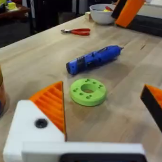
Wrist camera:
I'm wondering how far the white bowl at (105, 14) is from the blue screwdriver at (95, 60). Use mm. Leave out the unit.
388

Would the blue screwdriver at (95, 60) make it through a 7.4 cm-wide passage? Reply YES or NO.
YES

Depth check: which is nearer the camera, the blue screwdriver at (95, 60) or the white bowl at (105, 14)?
blue screwdriver

